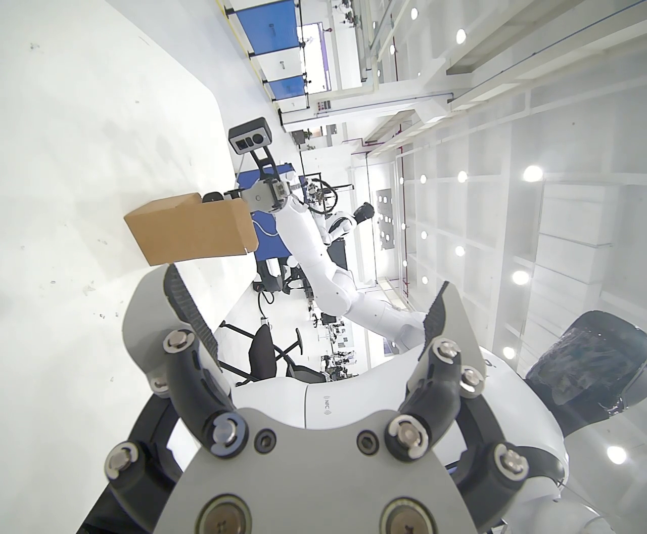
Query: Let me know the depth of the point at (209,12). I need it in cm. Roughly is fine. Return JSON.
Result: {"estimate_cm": 282}
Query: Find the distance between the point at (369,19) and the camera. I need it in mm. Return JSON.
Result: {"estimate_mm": 5179}
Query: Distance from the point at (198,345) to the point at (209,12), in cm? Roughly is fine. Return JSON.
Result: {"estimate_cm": 453}
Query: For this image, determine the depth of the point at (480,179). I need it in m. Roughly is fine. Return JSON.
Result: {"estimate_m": 4.63}
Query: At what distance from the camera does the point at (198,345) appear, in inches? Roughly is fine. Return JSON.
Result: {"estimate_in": 3}
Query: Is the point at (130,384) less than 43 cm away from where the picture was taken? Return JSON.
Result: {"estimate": true}
